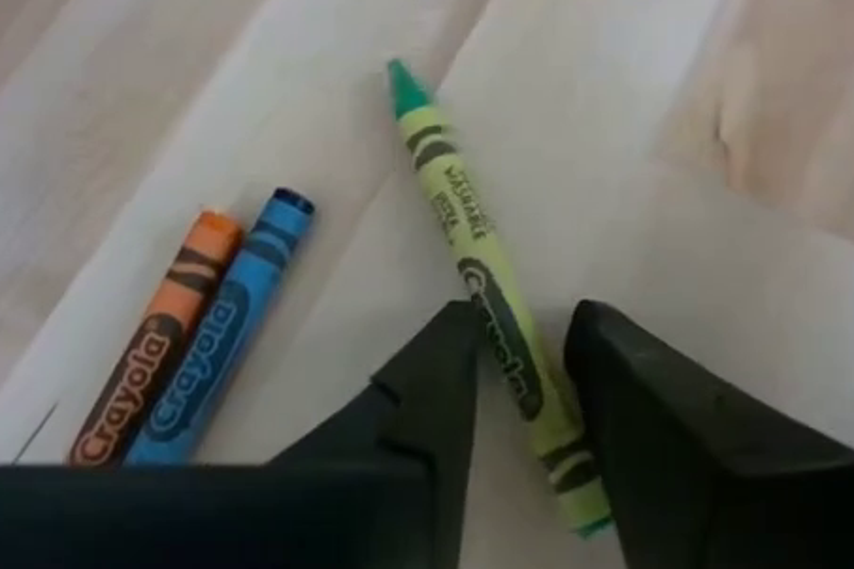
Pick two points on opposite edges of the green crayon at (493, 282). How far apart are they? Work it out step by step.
Physical span: about 6.8 cm
Endpoints: (399, 59), (598, 529)
Apparent span = sqrt((598 - 399)^2 + (529 - 59)^2) = 510 px
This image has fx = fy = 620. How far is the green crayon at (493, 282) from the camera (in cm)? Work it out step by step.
Distance from the camera = focal length * physical span / apparent span = 620 * 6.8 / 510 = 8.3 cm
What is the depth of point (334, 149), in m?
0.09
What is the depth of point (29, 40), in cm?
10.1
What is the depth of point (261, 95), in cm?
9.4
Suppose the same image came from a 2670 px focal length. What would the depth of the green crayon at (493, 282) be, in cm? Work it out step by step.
Distance from the camera = focal length * physical span / apparent span = 2670 * 6.8 / 510 = 35.6 cm
